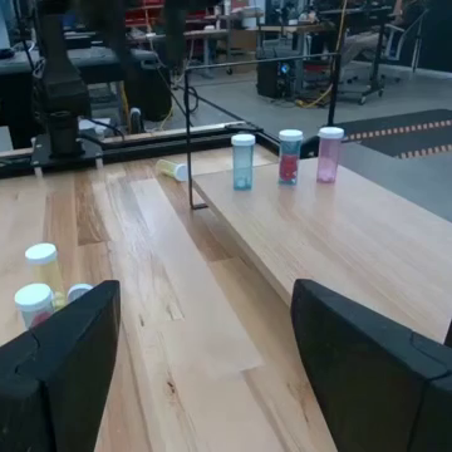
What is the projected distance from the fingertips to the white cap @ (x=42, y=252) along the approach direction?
Around 22.5 centimeters
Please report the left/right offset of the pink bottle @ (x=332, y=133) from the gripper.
Right by 17.3 centimeters
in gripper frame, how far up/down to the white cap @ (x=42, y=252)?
Down by 8.8 centimeters
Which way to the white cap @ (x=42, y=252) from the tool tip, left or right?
Left
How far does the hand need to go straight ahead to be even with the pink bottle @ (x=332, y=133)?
Around 37.3 centimeters
